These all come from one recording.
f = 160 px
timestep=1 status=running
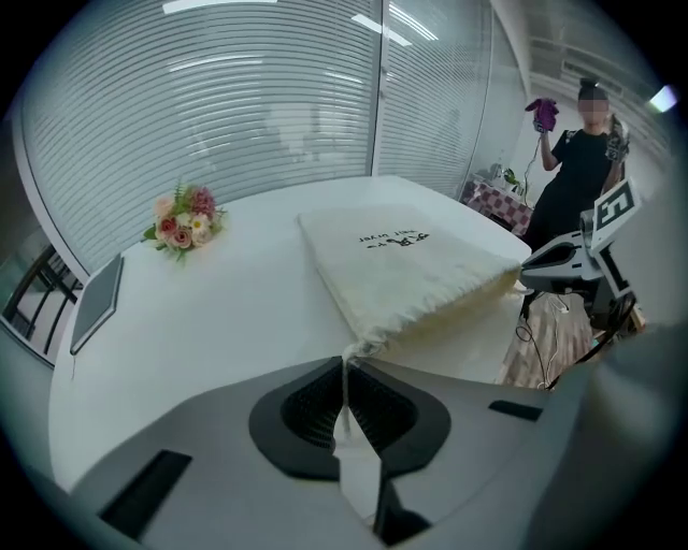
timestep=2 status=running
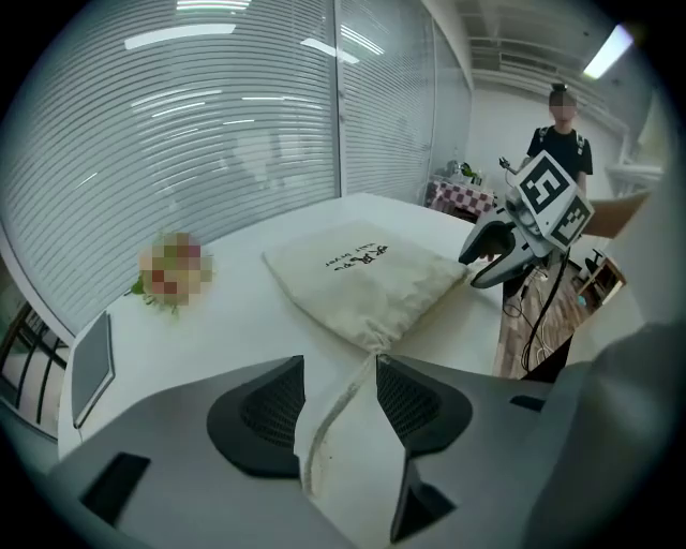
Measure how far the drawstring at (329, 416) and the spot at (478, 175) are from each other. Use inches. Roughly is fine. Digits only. 91
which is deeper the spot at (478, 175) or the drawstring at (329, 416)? spot at (478, 175)
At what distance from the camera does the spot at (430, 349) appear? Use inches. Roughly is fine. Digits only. 6
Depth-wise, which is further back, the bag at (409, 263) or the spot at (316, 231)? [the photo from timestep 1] spot at (316, 231)
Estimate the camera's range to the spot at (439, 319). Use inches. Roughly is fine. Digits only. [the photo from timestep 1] 6
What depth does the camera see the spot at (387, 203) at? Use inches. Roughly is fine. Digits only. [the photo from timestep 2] 23
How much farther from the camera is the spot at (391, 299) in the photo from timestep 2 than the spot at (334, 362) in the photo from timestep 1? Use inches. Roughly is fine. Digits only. 4
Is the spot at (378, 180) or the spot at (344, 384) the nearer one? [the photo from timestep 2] spot at (344, 384)
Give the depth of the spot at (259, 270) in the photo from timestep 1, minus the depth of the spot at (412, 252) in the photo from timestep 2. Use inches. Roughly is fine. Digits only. -4
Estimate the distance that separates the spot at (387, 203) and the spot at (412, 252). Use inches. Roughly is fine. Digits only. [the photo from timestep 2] 15
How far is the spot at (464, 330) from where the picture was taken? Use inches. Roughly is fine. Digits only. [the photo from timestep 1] 6
